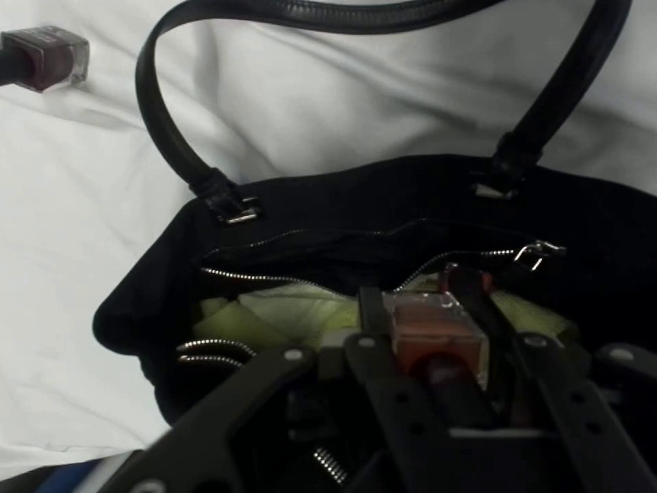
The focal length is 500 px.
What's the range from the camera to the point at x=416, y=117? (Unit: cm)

29.4 cm

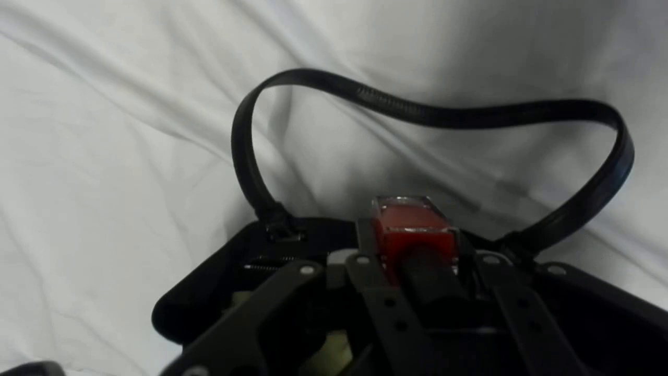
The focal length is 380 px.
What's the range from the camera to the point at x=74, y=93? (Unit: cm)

32.8 cm

